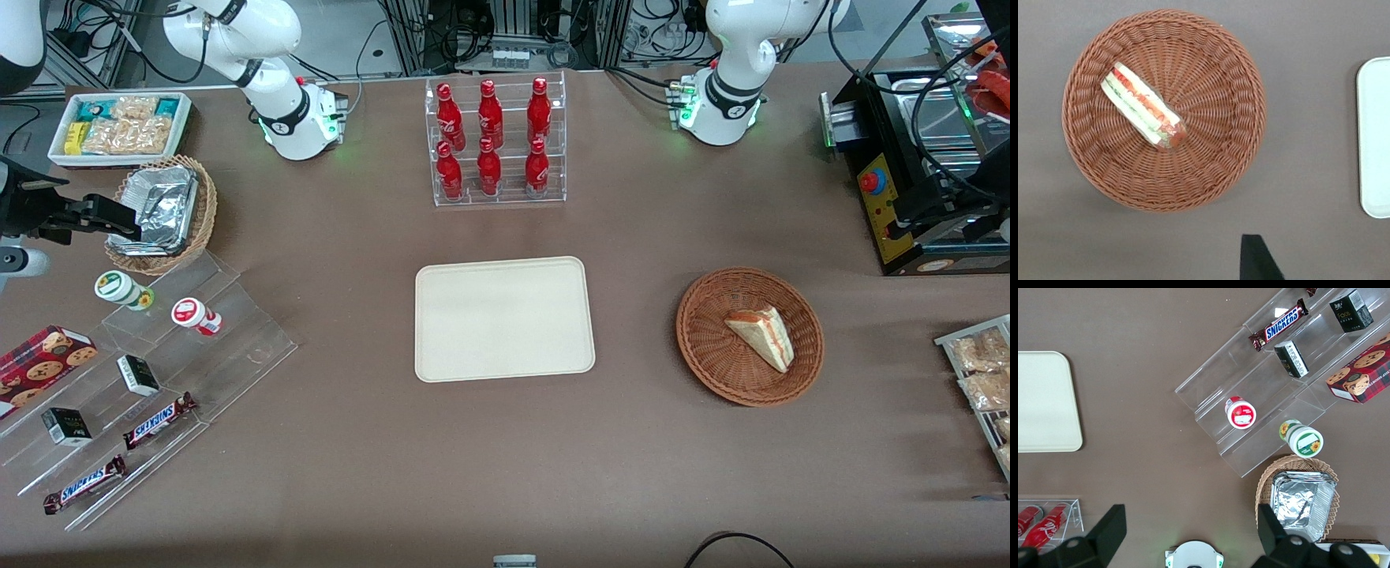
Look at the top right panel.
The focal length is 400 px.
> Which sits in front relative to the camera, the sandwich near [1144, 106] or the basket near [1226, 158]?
the sandwich
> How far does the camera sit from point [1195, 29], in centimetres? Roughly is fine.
56 cm
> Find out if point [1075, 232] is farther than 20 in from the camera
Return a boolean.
true
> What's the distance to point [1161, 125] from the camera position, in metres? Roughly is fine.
0.50 m
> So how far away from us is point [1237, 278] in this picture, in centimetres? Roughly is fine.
70 cm
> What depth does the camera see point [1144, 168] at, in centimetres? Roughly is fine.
62 cm
